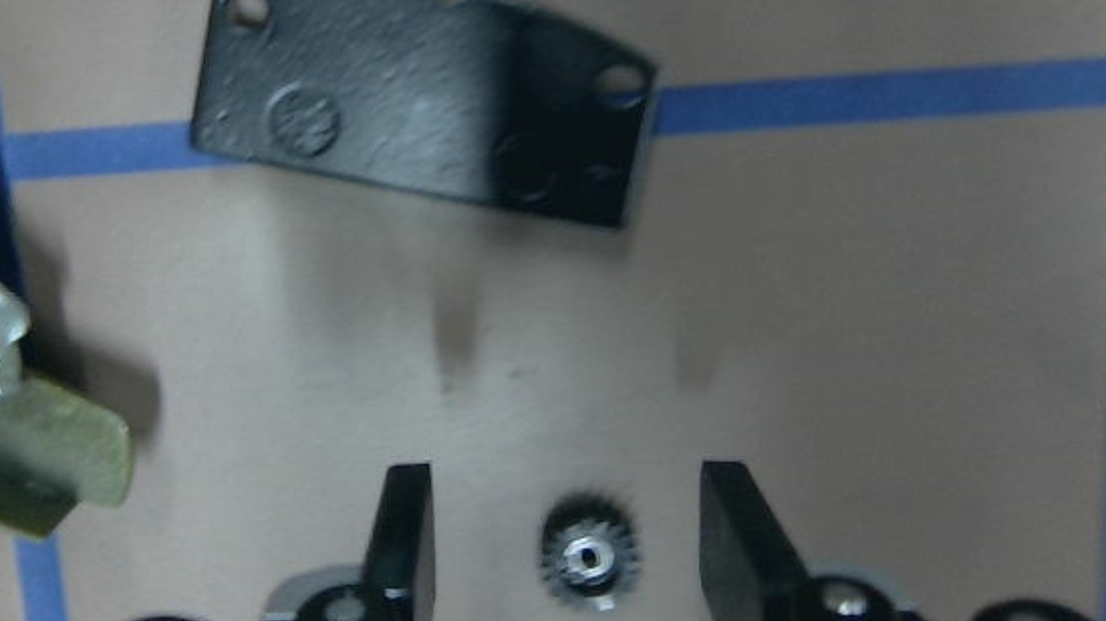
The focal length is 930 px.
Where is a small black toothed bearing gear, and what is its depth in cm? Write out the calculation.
Location: (589, 535)
Edge pixels: (590, 494), (590, 609)
Apparent size = 609 - 494 = 115 px
True size ≈ 2.7 cm
Distance from the camera = focal length × true size / apparent size = 930 × 2.7 / 115 = 21.8 cm
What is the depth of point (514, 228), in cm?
19.7
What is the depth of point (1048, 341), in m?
0.20
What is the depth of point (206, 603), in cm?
21.0
